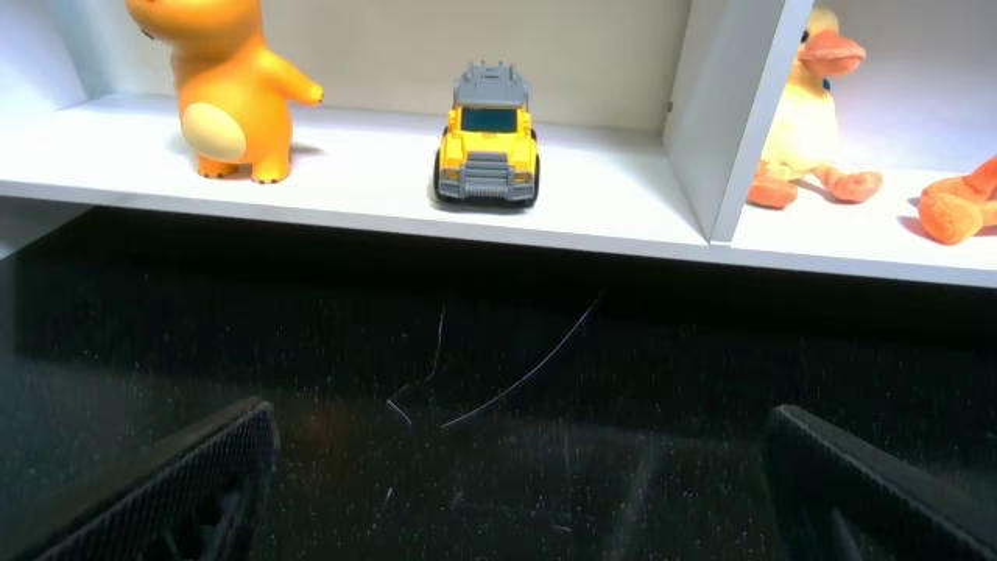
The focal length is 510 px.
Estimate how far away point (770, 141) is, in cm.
32.9
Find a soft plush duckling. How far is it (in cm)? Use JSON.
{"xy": [801, 145], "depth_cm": 33.2}
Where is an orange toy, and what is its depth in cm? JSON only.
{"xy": [957, 209], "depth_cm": 29.1}
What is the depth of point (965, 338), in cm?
37.0
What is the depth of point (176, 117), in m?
0.435
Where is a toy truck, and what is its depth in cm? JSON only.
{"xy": [486, 156], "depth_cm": 28.6}
